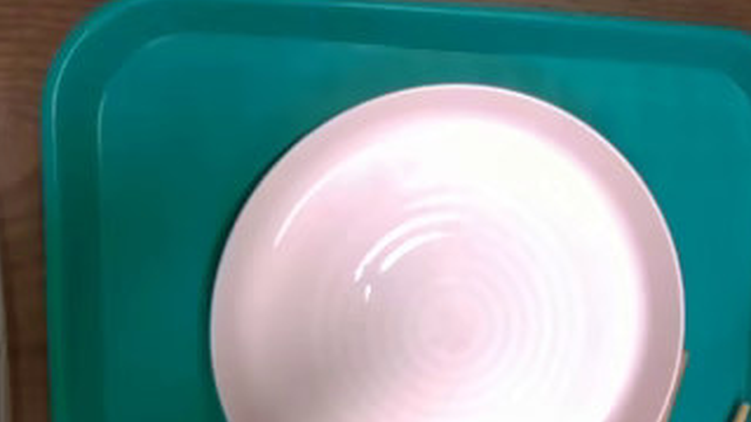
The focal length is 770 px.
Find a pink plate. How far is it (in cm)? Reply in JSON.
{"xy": [447, 310], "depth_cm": 30.8}
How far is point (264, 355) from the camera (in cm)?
29.1
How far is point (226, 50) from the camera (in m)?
0.280
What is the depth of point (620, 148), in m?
0.319
